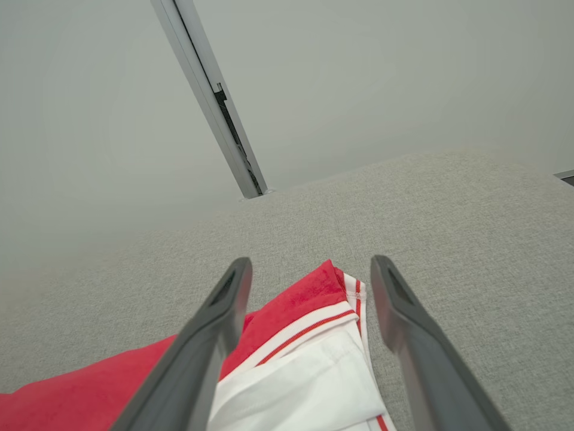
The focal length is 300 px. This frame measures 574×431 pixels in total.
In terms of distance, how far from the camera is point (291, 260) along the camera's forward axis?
0.943ft

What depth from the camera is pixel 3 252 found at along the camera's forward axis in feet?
2.789

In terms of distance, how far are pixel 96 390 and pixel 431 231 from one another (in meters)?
0.302

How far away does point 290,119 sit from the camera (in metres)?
0.684

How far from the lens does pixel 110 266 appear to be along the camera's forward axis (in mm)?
402

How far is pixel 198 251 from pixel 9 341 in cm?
22.8

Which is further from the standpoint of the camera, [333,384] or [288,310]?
[288,310]

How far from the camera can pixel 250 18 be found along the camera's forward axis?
1.942ft

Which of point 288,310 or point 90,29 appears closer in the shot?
point 288,310

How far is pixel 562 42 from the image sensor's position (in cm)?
57.3

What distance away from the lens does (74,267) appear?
44.1 centimetres

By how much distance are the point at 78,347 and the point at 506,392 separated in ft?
1.146

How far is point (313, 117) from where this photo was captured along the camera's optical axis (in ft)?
2.235

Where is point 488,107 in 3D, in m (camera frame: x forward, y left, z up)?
(0.649, -0.457, 0.246)

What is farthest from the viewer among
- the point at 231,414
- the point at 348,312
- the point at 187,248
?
the point at 187,248

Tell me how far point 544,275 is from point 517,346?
0.070 meters

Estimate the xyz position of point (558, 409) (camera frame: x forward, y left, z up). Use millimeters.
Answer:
(136, -147, -105)

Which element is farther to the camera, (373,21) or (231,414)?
(373,21)

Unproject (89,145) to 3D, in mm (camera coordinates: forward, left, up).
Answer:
(706, 448, 158)

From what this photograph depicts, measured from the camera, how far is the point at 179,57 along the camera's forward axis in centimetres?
62.4

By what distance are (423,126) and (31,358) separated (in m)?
0.774

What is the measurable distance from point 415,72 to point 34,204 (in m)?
0.964

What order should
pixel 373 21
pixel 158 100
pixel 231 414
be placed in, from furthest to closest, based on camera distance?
pixel 158 100 → pixel 373 21 → pixel 231 414
